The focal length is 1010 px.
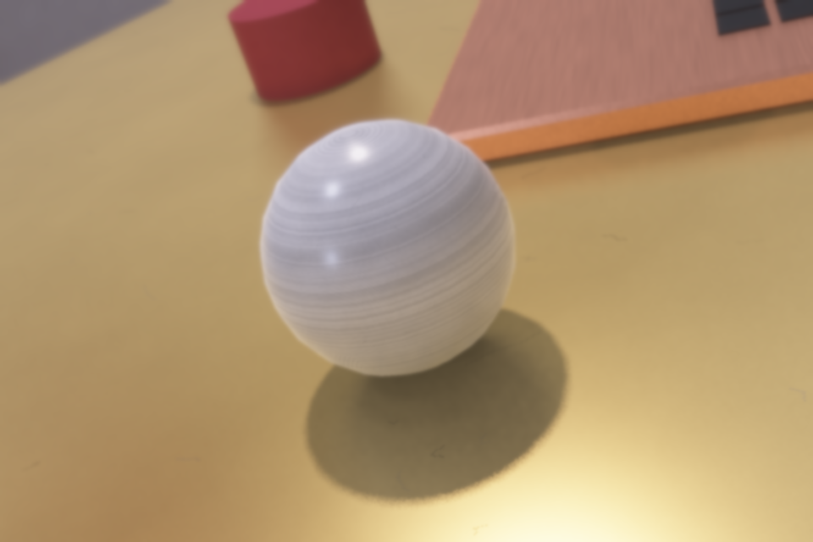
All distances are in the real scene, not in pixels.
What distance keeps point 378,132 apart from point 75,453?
0.110 metres

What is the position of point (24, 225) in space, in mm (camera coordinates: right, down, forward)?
(-151, -18, 398)

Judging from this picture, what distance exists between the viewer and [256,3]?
446mm

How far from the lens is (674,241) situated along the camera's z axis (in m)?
0.248

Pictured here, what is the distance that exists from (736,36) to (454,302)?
167 mm

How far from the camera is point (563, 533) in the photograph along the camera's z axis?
17.7cm

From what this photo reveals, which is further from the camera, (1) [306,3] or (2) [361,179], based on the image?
(1) [306,3]

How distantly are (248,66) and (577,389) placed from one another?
28.0 centimetres

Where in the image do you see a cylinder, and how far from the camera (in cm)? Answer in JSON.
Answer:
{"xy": [303, 44], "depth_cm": 42.2}

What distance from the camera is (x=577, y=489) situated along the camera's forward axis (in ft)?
0.608

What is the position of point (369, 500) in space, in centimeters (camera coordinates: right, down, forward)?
(-0.7, 4.5, 20.0)

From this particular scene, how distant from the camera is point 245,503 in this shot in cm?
21.0

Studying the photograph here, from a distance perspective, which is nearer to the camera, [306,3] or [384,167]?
[384,167]

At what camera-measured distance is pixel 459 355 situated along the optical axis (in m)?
0.233

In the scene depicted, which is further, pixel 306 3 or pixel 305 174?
pixel 306 3

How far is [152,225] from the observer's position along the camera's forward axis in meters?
0.358

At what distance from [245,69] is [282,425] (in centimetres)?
30.5

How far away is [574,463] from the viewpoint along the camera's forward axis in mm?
191
